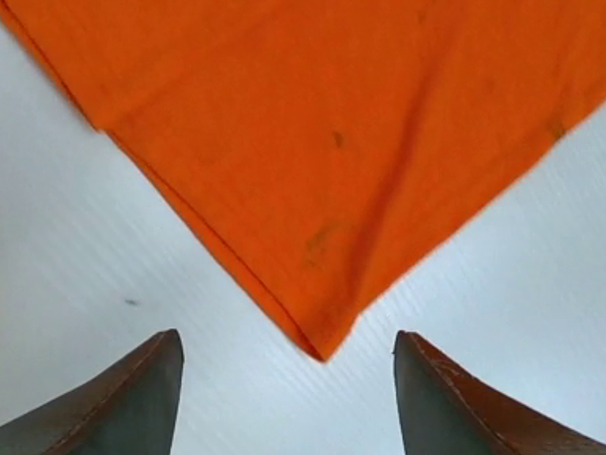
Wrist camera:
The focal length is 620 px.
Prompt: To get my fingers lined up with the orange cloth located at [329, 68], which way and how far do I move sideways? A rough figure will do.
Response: 2 cm to the right

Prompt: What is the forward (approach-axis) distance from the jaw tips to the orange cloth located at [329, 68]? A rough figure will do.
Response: 18 cm

